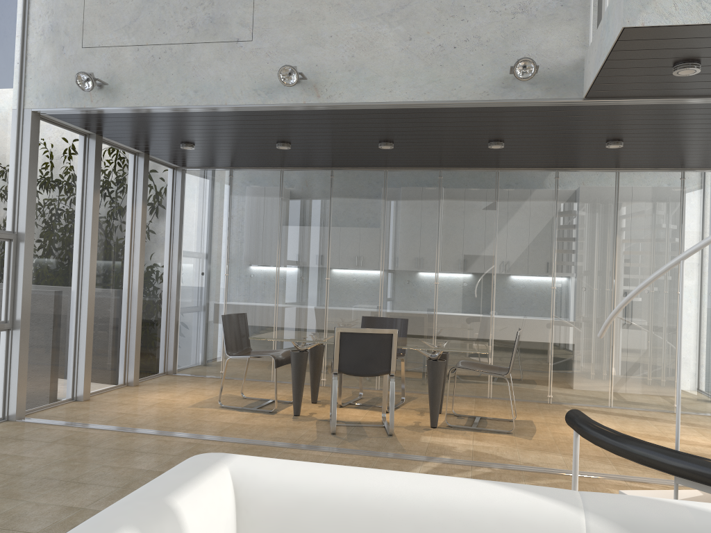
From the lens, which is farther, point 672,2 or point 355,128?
point 355,128

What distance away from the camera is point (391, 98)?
15.4 feet

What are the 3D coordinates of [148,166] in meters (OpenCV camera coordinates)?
(-2.43, -1.17, 7.23)

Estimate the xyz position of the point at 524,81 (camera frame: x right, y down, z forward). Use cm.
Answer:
(124, -136, 451)

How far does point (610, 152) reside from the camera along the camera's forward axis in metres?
6.12

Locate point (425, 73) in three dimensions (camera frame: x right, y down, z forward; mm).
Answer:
(533, -1458, 4658)

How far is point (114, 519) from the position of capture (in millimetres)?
1543

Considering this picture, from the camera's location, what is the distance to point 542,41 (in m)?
4.49

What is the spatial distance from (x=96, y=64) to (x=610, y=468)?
525 centimetres

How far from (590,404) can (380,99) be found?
438 centimetres

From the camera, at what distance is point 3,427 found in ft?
16.6

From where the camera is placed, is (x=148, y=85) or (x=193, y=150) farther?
(x=193, y=150)

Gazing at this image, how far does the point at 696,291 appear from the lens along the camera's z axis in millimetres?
6754

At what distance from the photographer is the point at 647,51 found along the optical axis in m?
3.49

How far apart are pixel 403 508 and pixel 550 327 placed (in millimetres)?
5594

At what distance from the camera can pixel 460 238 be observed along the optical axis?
729cm

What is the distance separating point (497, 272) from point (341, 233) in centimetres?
192

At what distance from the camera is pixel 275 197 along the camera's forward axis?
7793mm

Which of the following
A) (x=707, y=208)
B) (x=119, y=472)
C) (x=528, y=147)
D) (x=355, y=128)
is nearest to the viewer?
(x=119, y=472)

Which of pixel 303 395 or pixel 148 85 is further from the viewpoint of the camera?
pixel 303 395

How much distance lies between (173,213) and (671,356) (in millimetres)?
6206

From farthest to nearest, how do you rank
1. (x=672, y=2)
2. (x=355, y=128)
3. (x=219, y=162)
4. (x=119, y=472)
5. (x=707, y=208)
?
(x=219, y=162), (x=707, y=208), (x=355, y=128), (x=119, y=472), (x=672, y=2)

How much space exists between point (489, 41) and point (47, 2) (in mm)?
3794
